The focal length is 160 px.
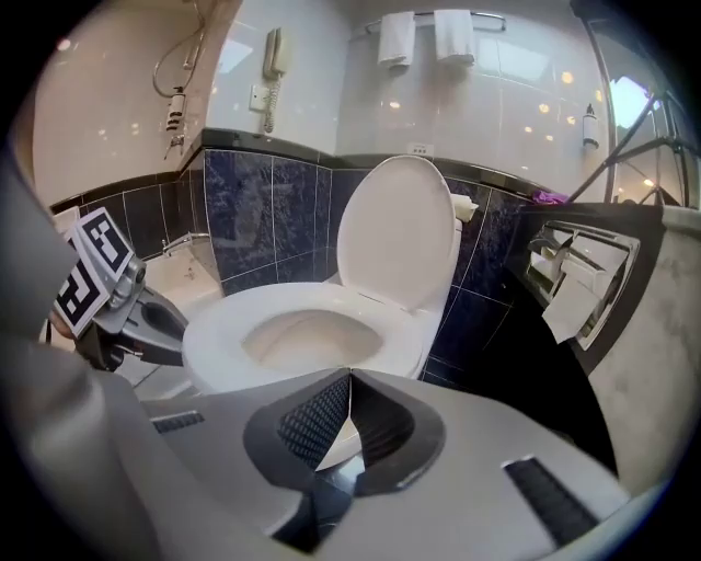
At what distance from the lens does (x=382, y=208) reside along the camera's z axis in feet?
1.547

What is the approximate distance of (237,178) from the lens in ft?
1.306

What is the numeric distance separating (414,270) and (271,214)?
0.538m

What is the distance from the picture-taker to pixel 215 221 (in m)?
0.397

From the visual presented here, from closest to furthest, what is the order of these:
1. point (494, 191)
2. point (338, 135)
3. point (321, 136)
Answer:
point (494, 191)
point (321, 136)
point (338, 135)

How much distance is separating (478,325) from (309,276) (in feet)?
2.820

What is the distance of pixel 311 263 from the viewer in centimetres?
85.3

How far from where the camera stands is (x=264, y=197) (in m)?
0.506

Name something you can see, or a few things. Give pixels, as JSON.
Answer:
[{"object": "phone", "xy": [274, 56]}]

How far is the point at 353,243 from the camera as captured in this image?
534 mm

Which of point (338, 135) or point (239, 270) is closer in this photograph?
point (239, 270)

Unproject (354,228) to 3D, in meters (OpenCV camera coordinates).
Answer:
(0.007, -0.185, 0.523)

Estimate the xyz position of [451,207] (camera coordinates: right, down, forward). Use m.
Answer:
(0.258, -0.201, 0.369)

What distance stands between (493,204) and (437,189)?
0.281 metres

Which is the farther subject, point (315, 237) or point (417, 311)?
point (315, 237)

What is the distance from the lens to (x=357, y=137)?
600mm

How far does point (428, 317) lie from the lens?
486 millimetres

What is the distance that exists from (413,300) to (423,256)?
0.128m
